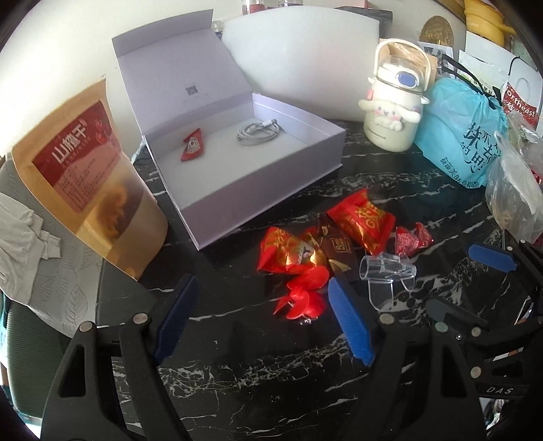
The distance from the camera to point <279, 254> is 160 millimetres.
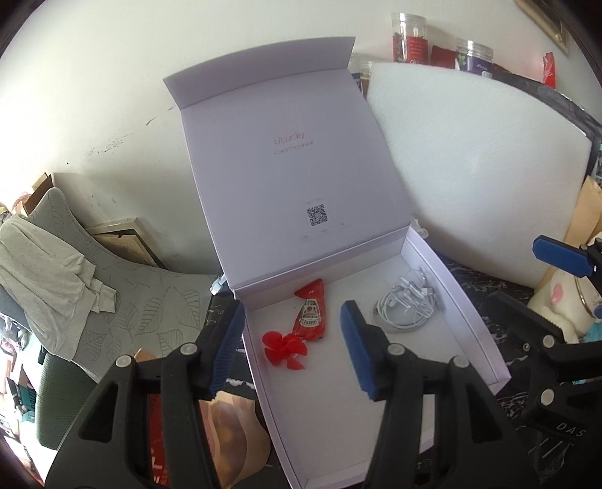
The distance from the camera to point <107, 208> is 602 millimetres.
